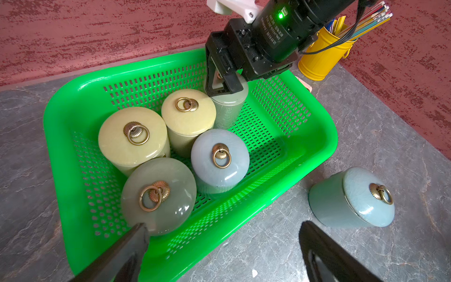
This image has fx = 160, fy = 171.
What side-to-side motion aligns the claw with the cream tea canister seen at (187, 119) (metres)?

0.052 to the left

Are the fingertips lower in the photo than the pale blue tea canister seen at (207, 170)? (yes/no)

yes

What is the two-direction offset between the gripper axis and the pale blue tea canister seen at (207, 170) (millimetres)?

21 to the left and 36 down

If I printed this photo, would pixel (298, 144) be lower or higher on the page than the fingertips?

higher

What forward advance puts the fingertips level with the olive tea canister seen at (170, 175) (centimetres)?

8.5

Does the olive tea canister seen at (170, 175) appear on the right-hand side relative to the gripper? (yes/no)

no

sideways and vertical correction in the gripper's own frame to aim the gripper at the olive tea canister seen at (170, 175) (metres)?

0.062 to the left and 0.031 down

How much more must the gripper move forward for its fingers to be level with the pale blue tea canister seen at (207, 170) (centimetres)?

10.1

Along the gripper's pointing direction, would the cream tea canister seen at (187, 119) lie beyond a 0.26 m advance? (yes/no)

no

